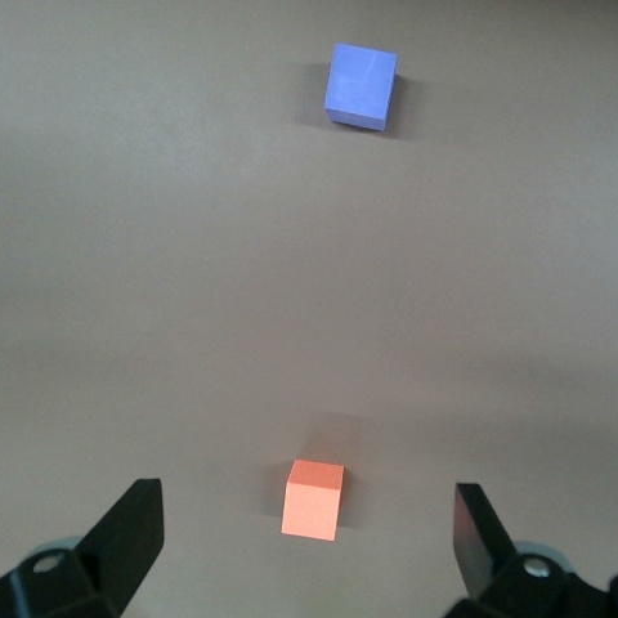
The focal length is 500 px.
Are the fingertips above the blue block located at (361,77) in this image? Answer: No.
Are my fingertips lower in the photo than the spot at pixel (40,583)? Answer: No.
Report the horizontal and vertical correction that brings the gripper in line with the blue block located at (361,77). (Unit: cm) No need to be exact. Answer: Right by 3 centimetres; up by 24 centimetres.
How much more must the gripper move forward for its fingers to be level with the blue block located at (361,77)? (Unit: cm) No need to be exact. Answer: About 34 centimetres.
